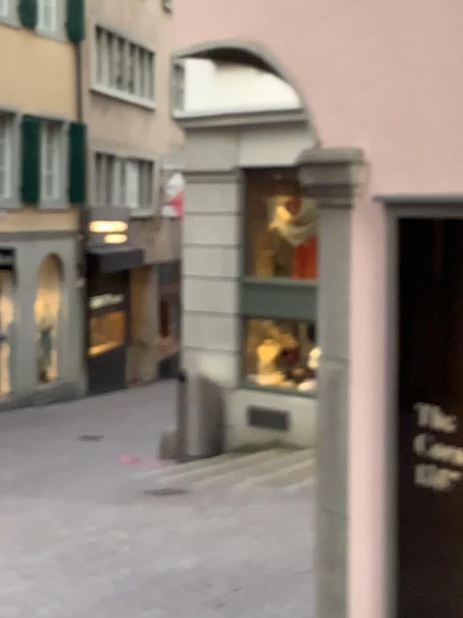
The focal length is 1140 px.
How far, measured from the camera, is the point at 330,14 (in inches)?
150

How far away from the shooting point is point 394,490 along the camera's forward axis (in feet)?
12.3

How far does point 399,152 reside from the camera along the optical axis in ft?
11.8

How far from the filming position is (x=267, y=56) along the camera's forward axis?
161 inches

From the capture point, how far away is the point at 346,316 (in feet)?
12.4
